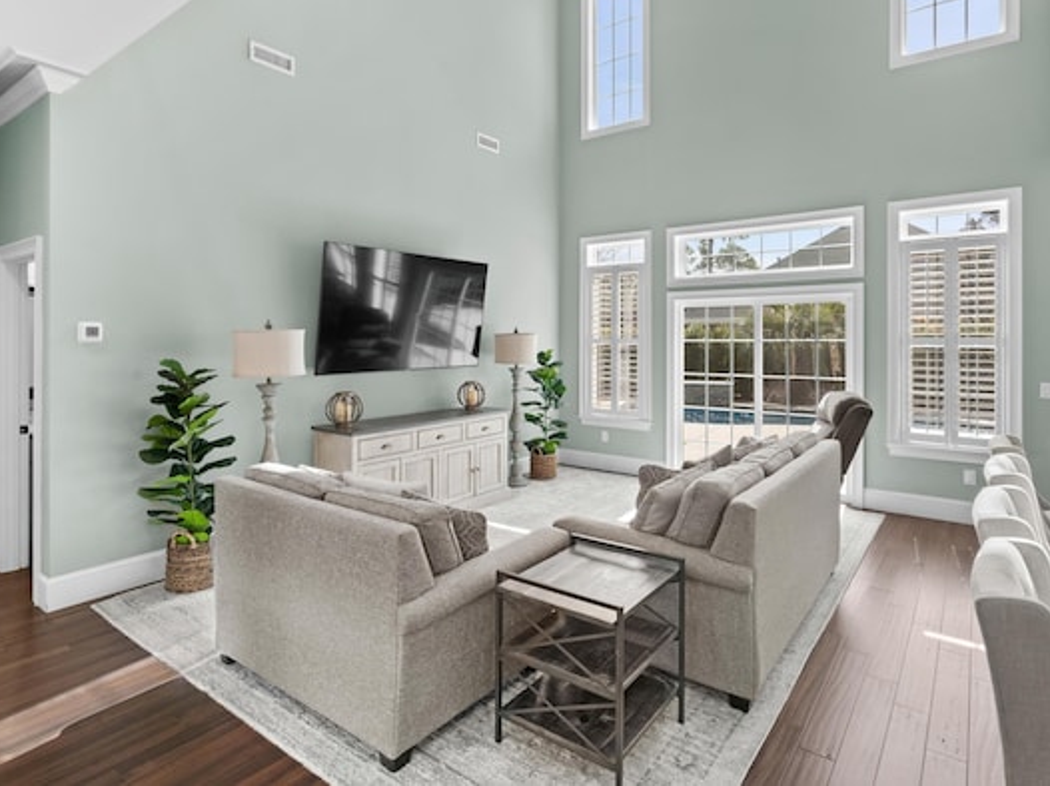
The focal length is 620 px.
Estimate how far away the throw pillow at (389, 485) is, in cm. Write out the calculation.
Opposite edges: (343, 478), (428, 491)
True size ≈ 37.4 cm
Size in pixels = √((428 − 343)² + (491 − 478)²) = 86 px
Depth = focal length × true size / size in pixels = 620 × 37.4 / 86 = 269.6 cm
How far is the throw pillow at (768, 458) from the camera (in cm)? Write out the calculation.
Opposite edges: (742, 459), (795, 455)
True size ≈ 26.7 cm
Size in pixels = √((795 − 742)² + (459 − 455)²) = 53 px
Depth = focal length × true size / size in pixels = 620 × 26.7 / 53 = 312.3 cm
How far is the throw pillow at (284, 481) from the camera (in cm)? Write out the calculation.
Opposite edges: (247, 468), (324, 490)
True size ≈ 35.4 cm
Size in pixels = √((324 − 247)² + (490 − 468)²) = 80 px
Depth = focal length × true size / size in pixels = 620 × 35.4 / 80 = 274.4 cm
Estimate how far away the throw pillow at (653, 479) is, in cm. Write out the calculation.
Opposite edges: (635, 506), (678, 469)
True size ≈ 28.8 cm
Size in pixels = √((678 − 635)² + (506 − 469)²) = 57 px
Depth = focal length × true size / size in pixels = 620 × 28.8 / 57 = 313.3 cm
